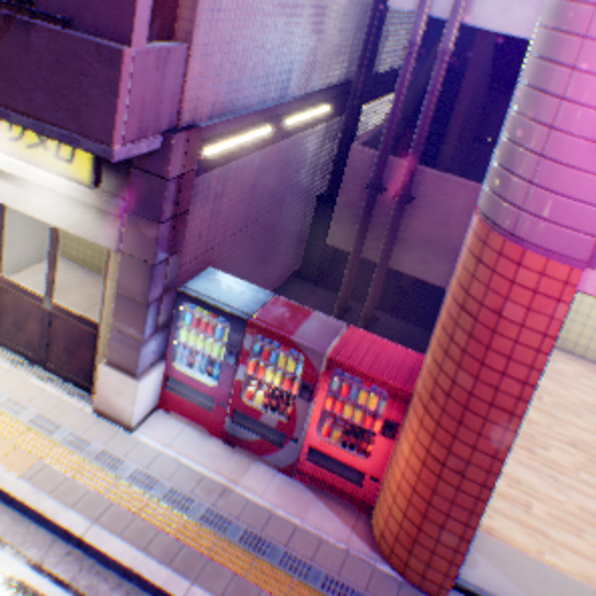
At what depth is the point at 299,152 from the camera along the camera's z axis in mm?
11946

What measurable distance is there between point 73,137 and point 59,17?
1283mm

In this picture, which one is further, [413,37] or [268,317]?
[413,37]

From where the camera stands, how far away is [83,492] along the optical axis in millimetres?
8416

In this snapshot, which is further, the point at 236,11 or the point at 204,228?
the point at 204,228

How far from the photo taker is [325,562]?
8407 mm

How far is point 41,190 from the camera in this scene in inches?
332

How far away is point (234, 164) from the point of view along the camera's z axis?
9480 millimetres

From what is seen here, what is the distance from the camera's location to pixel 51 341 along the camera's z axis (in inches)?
384

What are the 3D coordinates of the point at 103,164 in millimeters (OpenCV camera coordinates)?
(-2526, -1776, 8080)

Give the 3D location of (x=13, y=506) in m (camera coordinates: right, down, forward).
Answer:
(-3.47, 2.43, 8.23)

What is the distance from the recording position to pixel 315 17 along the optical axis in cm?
1010

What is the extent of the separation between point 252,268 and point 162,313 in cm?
336

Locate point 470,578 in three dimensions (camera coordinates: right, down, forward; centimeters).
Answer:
(210, 335, 873)

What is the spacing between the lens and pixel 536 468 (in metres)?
10.9

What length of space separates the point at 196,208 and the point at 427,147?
7686mm

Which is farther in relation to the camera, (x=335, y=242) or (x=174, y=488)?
(x=335, y=242)

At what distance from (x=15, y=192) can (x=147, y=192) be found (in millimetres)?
2197

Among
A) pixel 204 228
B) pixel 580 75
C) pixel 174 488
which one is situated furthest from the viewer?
pixel 204 228

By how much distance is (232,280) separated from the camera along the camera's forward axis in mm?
9454

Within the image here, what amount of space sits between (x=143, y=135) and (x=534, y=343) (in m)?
4.68

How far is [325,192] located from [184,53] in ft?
25.0

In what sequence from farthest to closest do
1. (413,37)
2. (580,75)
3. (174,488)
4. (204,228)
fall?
(413,37), (204,228), (174,488), (580,75)
